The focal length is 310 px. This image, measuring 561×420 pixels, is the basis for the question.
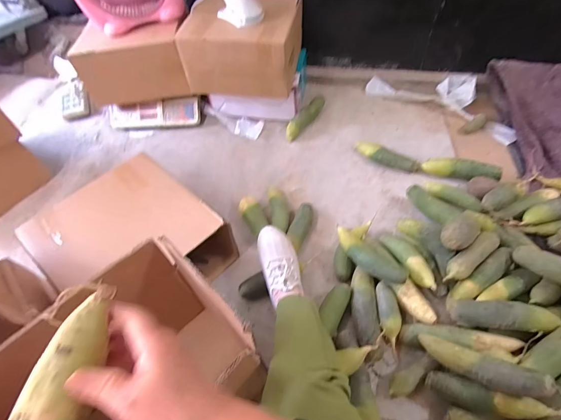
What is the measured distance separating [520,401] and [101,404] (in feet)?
2.259

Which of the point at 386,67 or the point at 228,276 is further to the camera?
the point at 386,67

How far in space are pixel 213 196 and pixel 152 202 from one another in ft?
0.775

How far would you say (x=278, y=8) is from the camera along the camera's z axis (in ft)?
3.679

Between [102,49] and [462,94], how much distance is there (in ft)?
4.276

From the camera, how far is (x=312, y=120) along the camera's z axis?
1213mm

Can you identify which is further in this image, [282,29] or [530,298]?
[282,29]

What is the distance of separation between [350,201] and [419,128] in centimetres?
47.3

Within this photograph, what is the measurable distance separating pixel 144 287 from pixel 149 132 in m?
0.944

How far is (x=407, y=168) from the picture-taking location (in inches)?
41.32

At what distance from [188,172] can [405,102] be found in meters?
0.904

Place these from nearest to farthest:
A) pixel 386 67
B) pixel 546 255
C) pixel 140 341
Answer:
1. pixel 140 341
2. pixel 546 255
3. pixel 386 67

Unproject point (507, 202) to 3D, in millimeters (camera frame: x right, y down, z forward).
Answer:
(644, -22, 842)

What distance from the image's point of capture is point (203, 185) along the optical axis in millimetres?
1038

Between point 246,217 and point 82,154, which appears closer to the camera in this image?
point 246,217

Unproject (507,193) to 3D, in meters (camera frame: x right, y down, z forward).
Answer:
(0.638, -0.047, 0.833)

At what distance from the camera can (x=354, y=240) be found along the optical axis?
0.806m

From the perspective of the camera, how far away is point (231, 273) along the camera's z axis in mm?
869

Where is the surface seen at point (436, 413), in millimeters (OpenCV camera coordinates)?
(337, 439, 629)

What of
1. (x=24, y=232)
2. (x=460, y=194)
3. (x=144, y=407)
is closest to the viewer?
(x=144, y=407)

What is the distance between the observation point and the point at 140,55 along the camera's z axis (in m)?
1.174

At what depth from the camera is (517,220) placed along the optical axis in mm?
832

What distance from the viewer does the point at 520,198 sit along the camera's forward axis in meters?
0.836
